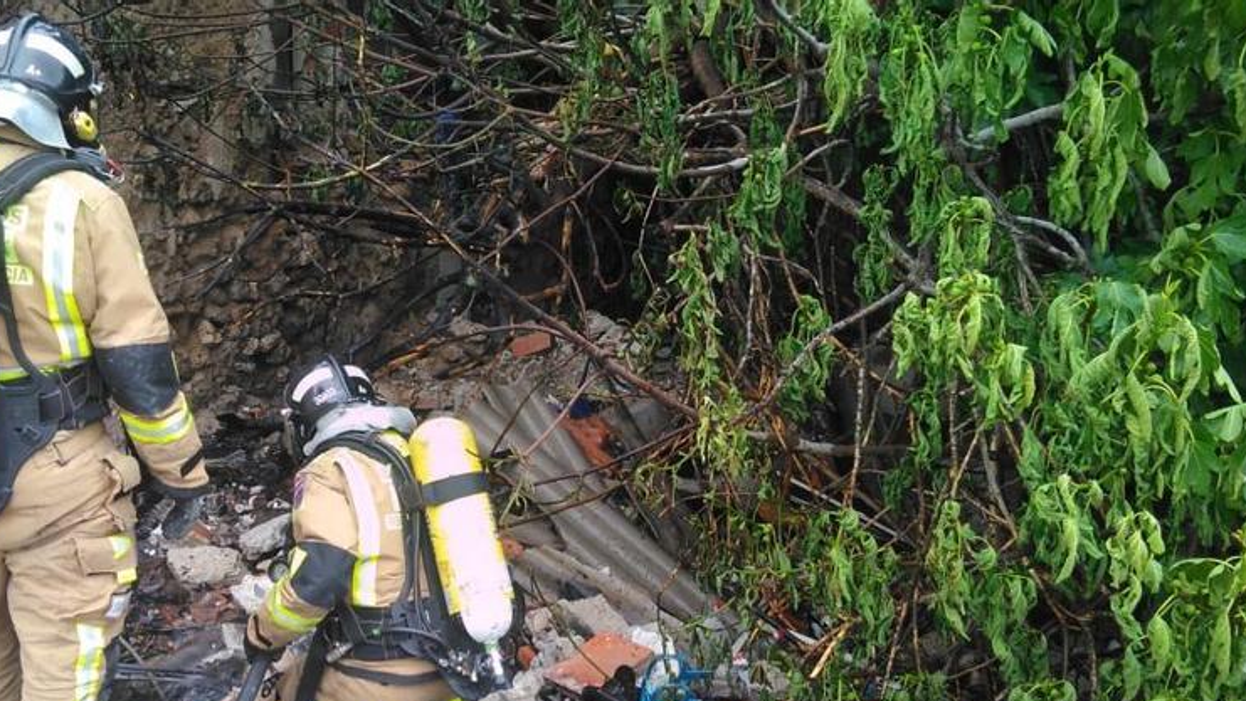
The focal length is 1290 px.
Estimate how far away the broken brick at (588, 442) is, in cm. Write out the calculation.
Edge pixels: (567, 415), (604, 468)
Physical span ≈ 29.8 cm
Span in pixels = √((604 - 567)² + (468 - 415)²) = 65 px
Depth = focal length · physical span / span in pixels = 1290 · 29.8 / 65 = 591.4 cm
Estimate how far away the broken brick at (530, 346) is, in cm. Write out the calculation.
Edge pixels: (508, 349), (553, 336)
Physical span ≈ 24.4 cm
Span in pixels = √((553 - 508)² + (349 - 336)²) = 47 px
Depth = focal length · physical span / span in pixels = 1290 · 24.4 / 47 = 669.7 cm
